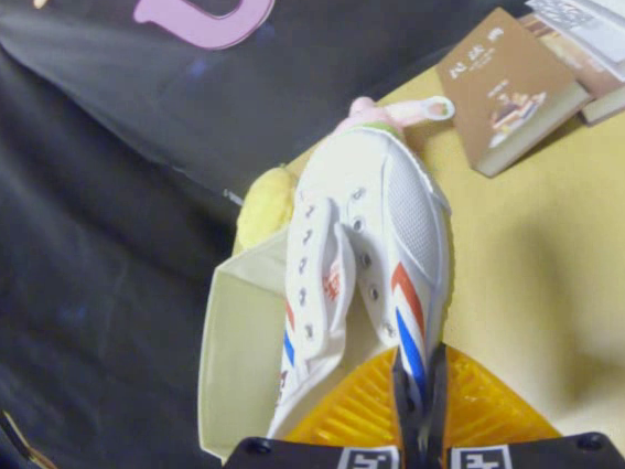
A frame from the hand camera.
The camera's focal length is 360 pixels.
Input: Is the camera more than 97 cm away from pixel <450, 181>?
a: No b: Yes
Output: a: No
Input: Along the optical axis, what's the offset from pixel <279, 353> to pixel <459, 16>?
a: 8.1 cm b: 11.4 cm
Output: b: 11.4 cm
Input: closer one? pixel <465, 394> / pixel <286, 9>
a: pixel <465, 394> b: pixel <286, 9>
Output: a: pixel <465, 394>
